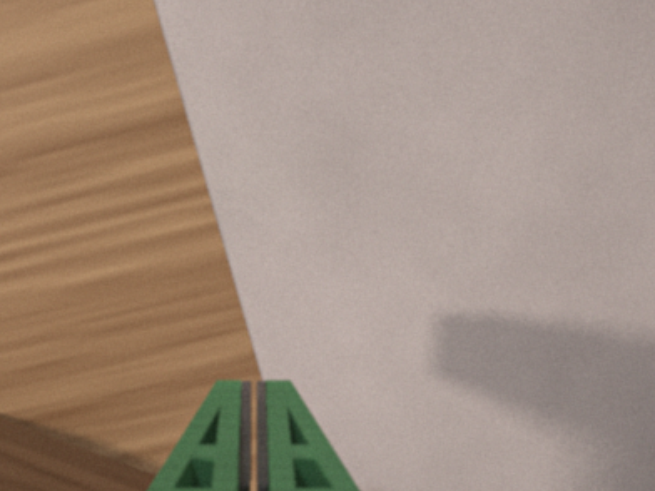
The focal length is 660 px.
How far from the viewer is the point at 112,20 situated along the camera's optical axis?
12.1 cm

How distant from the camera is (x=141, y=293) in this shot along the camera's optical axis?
0.456ft

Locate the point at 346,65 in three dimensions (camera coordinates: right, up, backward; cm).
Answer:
(0.4, 3.5, -12.9)

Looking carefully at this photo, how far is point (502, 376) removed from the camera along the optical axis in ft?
0.508

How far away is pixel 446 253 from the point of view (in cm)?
14.3

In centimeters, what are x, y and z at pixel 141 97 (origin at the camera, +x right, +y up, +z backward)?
(-3.6, 2.9, -12.6)

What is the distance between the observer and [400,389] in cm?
15.3

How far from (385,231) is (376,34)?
39mm

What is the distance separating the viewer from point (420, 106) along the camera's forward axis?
0.435 feet

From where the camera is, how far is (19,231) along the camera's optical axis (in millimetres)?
132

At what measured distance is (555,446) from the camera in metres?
0.163

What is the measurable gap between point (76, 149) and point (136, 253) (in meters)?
0.025

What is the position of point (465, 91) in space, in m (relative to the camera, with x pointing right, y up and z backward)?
(0.027, 0.030, -0.133)

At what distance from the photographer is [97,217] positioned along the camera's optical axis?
0.133 meters
